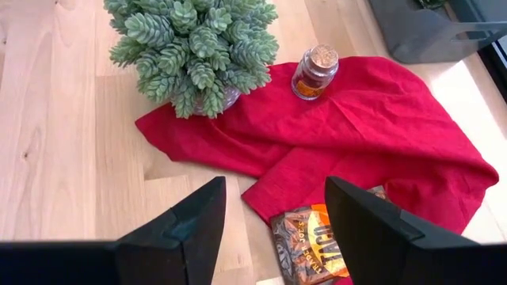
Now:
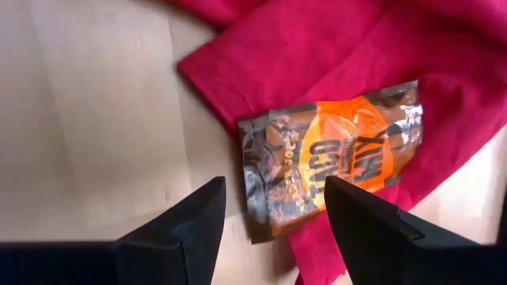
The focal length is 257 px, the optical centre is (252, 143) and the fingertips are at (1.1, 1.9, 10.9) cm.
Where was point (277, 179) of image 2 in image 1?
[297, 251]
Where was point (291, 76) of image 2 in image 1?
[294, 193]
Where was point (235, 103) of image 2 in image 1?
[268, 210]
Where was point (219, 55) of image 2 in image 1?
[257, 190]
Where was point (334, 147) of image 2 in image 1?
[329, 230]
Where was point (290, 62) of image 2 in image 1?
[291, 187]
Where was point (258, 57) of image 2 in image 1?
[275, 188]
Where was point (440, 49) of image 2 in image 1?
[390, 166]
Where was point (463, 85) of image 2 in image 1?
[416, 184]
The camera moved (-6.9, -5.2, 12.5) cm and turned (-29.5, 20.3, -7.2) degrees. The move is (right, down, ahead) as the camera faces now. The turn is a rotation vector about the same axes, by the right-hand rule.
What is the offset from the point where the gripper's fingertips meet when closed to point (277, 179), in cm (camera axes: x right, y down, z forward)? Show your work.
Match in image 1: (297, 251)
Lens distortion: small
Corrected for the turn = (297, 251) rotated by (29.5, -20.3, 7.2) degrees = (198, 111)
Parallax in x = 198 − 277 = -79 px
Pixels from centre = 198 − 252 = -54 px
Depth = (focal length × move right − pixels from centre × move ahead) ÷ parallax = (257 × (-6.9) − (-54) × 12.5) ÷ (-79) = (-1773.3 − (-675)) ÷ (-79) = -1098.3 ÷ (-79) = 13.9 cm
Right of the camera = (x − centre x) × depth ÷ focal length = (277 − 252) × 13.9 ÷ 257 = 1.4 cm
Down from the camera = (y − centre y) × depth ÷ focal length = (179 − 143) × 13.9 ÷ 257 = 1.9 cm
Offset = (right, down, depth) − fingertips = (1.4, 1.9, 13.9) − (1.1, 1.9, 10.9) = (0.3, 0.0, 3.0) cm
Between the fingers? no
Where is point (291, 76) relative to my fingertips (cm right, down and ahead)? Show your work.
Match in image 1: (294, 193)
Lens distortion: small
Corrected for the turn = (294, 193) rotated by (29.5, -20.3, 7.2) degrees = (202, 55)
Parallax in x = 202 − 291 = -89 px
Pixels from centre = 202 − 252 = -50 px
Depth = (focal length × move right − pixels from centre × move ahead) ÷ parallax = (257 × (-6.9) − (-50) × 12.5) ÷ (-89) = (-1773.3 − (-625)) ÷ (-89) = -1148.3 ÷ (-89) = 12.9 cm
Right of the camera = (x − centre x) × depth ÷ focal length = (291 − 252) × 12.9 ÷ 257 = 2.0 cm
Down from the camera = (y − centre y) × depth ÷ focal length = (76 − 143) × 12.9 ÷ 257 = -3.4 cm
Offset = (right, down, depth) − fingertips = (2.0, -3.4, 12.9) − (1.1, 1.9, 10.9) = (0.9, -5.3, 2.0) cm
Between the fingers? no
